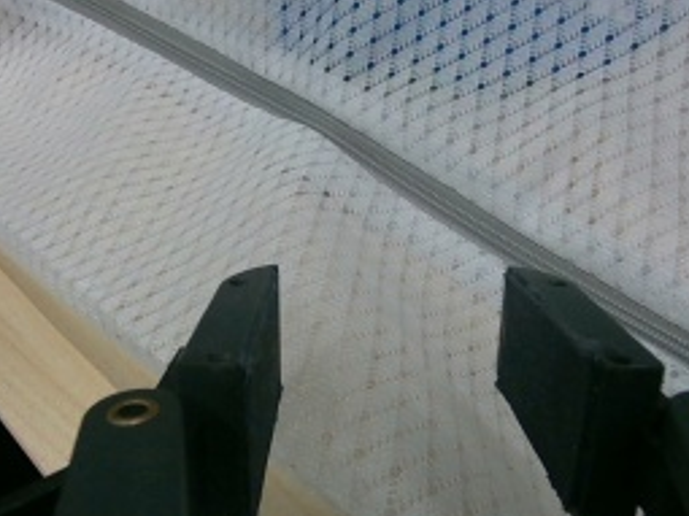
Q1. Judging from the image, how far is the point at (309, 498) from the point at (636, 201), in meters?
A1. I'd say 0.108 m.

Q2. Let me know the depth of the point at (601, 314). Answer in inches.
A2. The camera is 3.3 in from the point at (601, 314).

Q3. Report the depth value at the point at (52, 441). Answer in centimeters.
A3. Approximately 14.0 cm.

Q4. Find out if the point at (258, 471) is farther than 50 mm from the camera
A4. yes

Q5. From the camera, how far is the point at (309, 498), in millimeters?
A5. Its depth is about 123 mm.

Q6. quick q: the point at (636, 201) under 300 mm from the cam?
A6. yes

